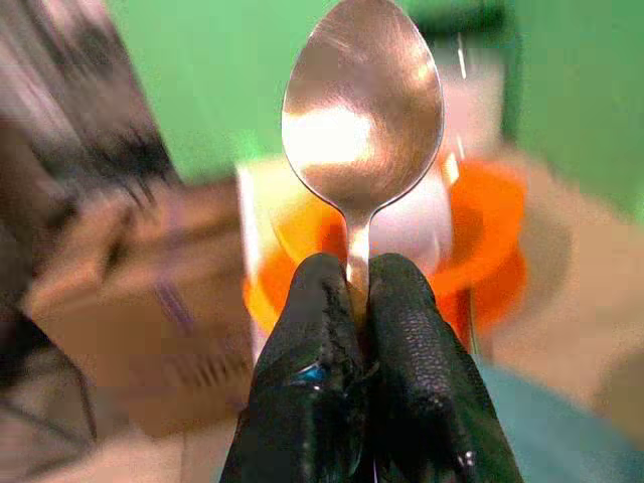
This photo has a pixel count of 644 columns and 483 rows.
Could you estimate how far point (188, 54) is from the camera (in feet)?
1.505

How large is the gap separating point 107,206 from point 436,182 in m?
0.841

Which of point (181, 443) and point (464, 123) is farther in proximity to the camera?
point (181, 443)

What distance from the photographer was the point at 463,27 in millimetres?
378

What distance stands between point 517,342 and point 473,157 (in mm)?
246

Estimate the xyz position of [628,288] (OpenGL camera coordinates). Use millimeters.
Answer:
(203, -34, -265)

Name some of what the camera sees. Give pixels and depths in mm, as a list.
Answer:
- metal spoon (362, 110): 111 mm

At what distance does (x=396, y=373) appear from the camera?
60 millimetres

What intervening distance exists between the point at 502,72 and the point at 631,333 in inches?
10.59

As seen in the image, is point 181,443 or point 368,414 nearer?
point 368,414

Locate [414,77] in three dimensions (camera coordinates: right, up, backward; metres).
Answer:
(0.025, 0.042, -0.108)

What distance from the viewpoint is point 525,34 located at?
1.154ft

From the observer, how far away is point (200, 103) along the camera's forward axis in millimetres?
489

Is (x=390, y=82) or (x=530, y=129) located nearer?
(x=390, y=82)

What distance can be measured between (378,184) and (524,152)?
35.3 cm

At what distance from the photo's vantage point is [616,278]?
273 millimetres

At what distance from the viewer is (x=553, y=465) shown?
0.178m

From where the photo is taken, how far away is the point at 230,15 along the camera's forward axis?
0.437 metres
